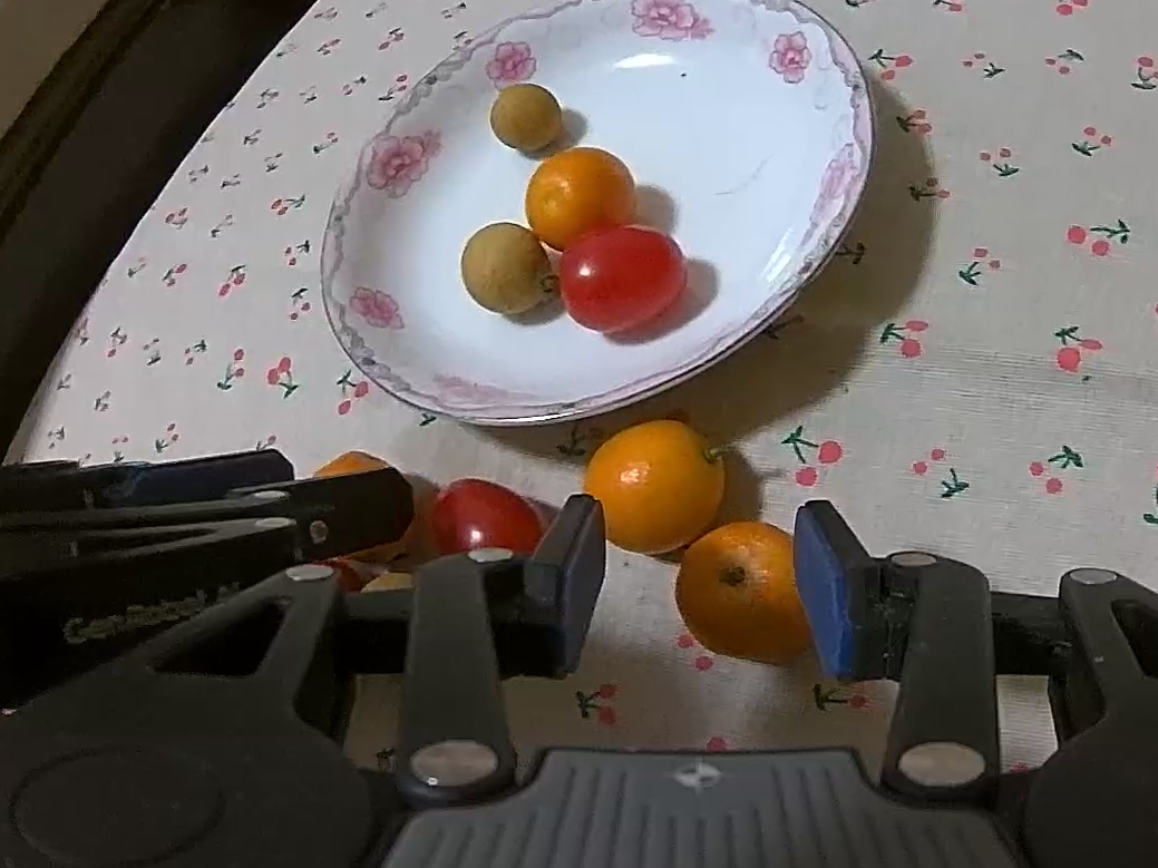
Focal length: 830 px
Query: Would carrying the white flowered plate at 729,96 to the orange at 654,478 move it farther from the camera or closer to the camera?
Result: closer
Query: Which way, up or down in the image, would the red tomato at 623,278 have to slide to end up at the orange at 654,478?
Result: down
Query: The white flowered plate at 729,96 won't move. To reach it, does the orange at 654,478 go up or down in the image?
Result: up
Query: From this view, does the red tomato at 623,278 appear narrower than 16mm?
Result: no
